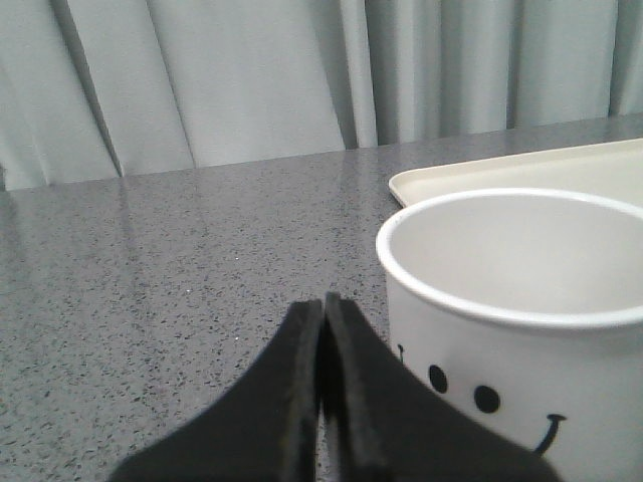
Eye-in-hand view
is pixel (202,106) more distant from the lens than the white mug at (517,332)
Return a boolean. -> True
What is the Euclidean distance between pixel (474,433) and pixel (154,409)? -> 19.2 centimetres
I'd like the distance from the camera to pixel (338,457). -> 8.6 centimetres
